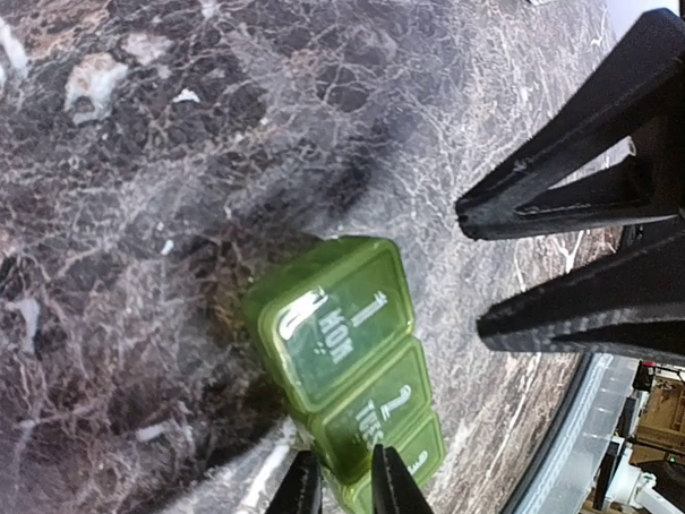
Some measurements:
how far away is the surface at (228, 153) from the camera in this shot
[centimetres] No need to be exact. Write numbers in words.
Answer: Nine centimetres
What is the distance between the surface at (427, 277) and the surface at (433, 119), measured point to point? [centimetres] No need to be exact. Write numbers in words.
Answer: Six centimetres
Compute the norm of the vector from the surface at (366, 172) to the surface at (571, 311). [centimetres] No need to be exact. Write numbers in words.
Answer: Seven centimetres
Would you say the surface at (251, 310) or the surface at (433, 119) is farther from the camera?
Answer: The surface at (433, 119)
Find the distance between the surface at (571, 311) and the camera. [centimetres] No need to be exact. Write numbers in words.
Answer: Six centimetres
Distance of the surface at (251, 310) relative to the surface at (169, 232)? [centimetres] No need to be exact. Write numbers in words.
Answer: Three centimetres
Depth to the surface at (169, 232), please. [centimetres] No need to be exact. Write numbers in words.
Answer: Eight centimetres
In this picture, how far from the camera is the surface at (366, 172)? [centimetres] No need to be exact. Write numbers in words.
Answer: Twelve centimetres
